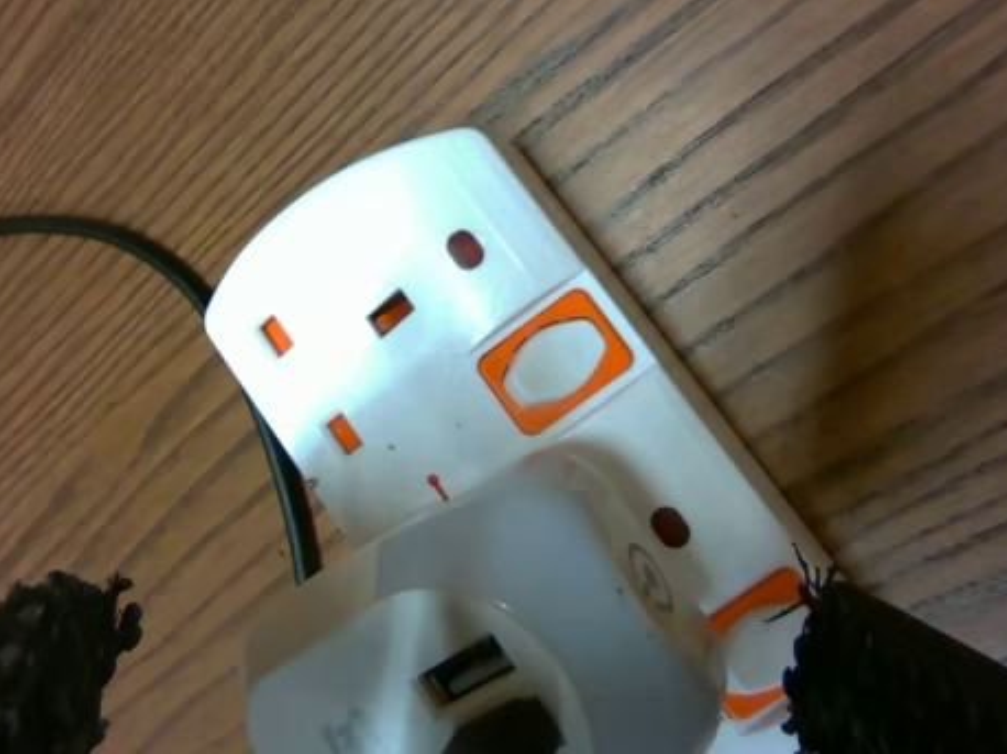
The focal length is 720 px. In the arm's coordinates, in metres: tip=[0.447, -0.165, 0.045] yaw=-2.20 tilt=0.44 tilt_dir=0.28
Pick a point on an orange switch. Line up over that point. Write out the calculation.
Orange switch: at (541, 363)
Going straight down, the gripper lands at: (462, 617)
Gap right in the picture ≈ 0.003 m
Gap up in the picture ≈ 0.030 m
Picture right, in the arm's axes = (cos(yaw), sin(yaw)) = (cos(-2.20), sin(-2.20)) = (-0.589, -0.808)
Picture up, in the arm's axes = (-sin(yaw), cos(yaw)) = (0.808, -0.589)
Move = gap right × picture right + gap up × picture up = 0.003 × (-0.589, -0.808) + 0.030 × (0.808, -0.589) = (0.022, -0.020) m
Target = tip + move = (0.447, -0.165) + (0.022, -0.020) = (0.469, -0.185) m
Distance to move = √(0.022² + (-0.020)²) = 0.030 m
Lined up before moving (within 0.02 m)? 0.030 ≥ 0.02, so no
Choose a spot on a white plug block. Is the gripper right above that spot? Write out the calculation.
White plug block: at (537, 522)
Going straight down, the gripper lands at: (462, 617)
Gap right in the picture ≈ 0.010 m
Gap up in the picture ≈ 0.015 m
Picture right, in the arm's axes = (cos(yaw), sin(yaw)) = (cos(-2.20), sin(-2.20)) = (-0.589, -0.808)
Picture up, in the arm's axes = (-sin(yaw), cos(yaw)) = (0.808, -0.589)
Move = gap right × picture right + gap up × picture up = 0.010 × (-0.589, -0.808) + 0.015 × (0.808, -0.589) = (0.006, -0.017) m
Target = tip + move = (0.447, -0.165) + (0.006, -0.017) = (0.453, -0.182) m
Distance to move = √(0.006² + (-0.017)²) = 0.018 m
Lined up (within 0.02 m)? 0.018 < 0.02, so yes
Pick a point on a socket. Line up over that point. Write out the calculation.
Socket: at (407, 251)
Going straight down, the gripper lands at: (462, 617)
Gap right in the picture ≈ -0.020 m
Gap up in the picture ≈ 0.047 m
Picture right, in the arm's axes = (cos(yaw), sin(yaw)) = (cos(-2.20), sin(-2.20)) = (-0.589, -0.808)
Picture up, in the arm's axes = (-sin(yaw), cos(yaw)) = (0.808, -0.589)
Move = gap right × picture right + gap up × picture up = -0.020 × (-0.589, -0.808) + 0.047 × (0.808, -0.589) = (0.050, -0.012) m
Target = tip + move = (0.447, -0.165) + (0.050, -0.012) = (0.497, -0.177) m
Distance to move = √(0.050² + (-0.012)²) = 0.051 m
Lined up before moving (within 0.02 m)? 0.051 ≥ 0.02, so no
